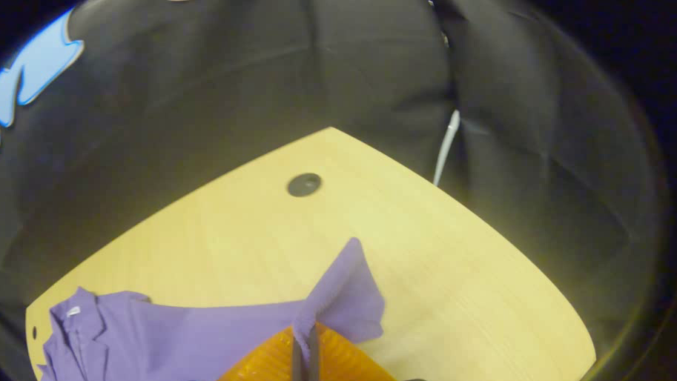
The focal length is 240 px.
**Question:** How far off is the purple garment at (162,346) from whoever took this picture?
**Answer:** 0.148 meters

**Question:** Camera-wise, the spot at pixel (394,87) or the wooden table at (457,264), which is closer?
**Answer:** the wooden table at (457,264)

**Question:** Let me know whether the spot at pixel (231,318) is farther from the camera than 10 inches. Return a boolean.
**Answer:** false

